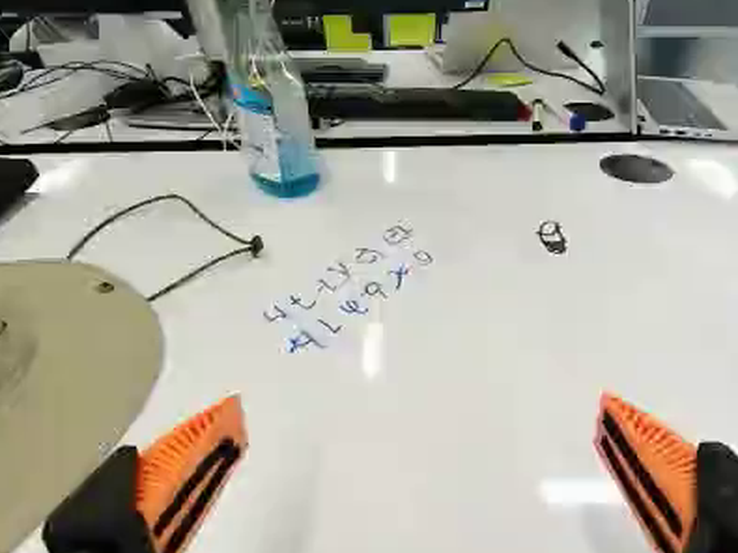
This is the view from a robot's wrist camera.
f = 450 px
Judging from the image, how far is the white table located at x=417, y=538 from point x=494, y=56 in mm?
=> Around 960 mm.
What distance separates the spray bottle located at x=269, y=90 from point x=322, y=15 in mm?
=> Around 335 mm.
How far does the camera sit from point x=720, y=318 in mm?
=> Around 334 mm.
How far is point x=735, y=122 from where the picture was taken in mm?
=> Around 644 mm.
Estimate how far from the lens the white table located at x=417, y=538 is. I need it in mm.
=> Around 217 mm.
